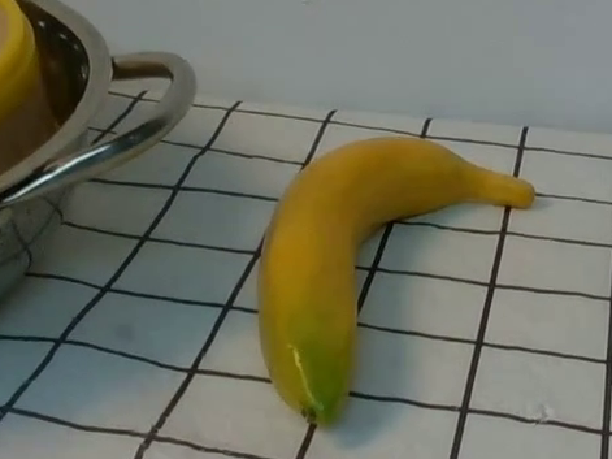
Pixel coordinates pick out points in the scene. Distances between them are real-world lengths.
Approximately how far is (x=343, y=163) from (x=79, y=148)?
113mm

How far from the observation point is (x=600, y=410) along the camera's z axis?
15.34 inches

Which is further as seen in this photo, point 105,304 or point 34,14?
point 34,14

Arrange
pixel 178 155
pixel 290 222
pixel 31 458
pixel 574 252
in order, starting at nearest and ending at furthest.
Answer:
pixel 31 458 < pixel 290 222 < pixel 574 252 < pixel 178 155

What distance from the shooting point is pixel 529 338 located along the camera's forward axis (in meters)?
0.426

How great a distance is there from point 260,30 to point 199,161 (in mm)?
88

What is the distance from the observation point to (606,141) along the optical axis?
1.856 ft

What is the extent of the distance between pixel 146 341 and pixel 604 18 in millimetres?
271

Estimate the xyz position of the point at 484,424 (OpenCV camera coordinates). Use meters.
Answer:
(0.059, 0.065, 0.386)

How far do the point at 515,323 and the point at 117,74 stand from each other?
0.180 m

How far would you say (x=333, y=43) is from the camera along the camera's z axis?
58.9cm

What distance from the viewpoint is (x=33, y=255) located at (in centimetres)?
44.0

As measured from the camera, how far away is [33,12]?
0.503 metres

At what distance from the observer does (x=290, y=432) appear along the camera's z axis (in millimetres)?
384

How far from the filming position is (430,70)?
1.914 feet

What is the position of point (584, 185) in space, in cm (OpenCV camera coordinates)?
(12.6, -2.0, 52.6)

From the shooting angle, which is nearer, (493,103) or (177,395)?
(177,395)
